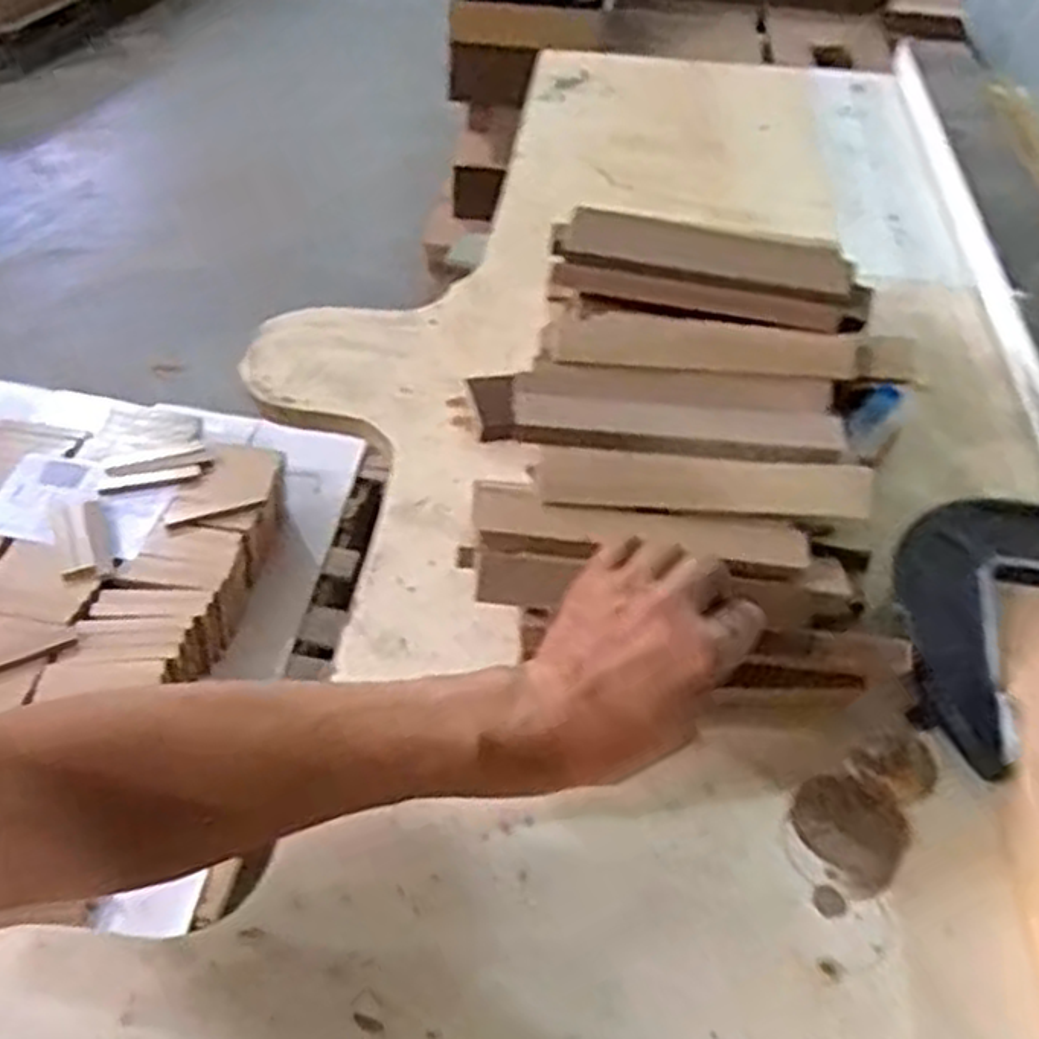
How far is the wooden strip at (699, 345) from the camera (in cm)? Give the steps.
Edges: (543, 335), (857, 354)
Physical size ~ 19.2 cm
Size in pixels = sqrt((857 - 543)**2 + (354 - 335)**2) = 315 px
Focal length ~ 1050 px
Distance = focal length * physical size / size in pixels = 1050 * 19.2 / 315 = 64.0 cm
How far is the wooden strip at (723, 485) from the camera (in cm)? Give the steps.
Edges: (533, 476), (872, 495)
Physical size ~ 18.8 cm
Size in pixels = sqrt((872 - 533)**2 + (495 - 476)**2) = 340 px
Distance = focal length * physical size / size in pixels = 1050 * 18.8 / 340 = 58.1 cm
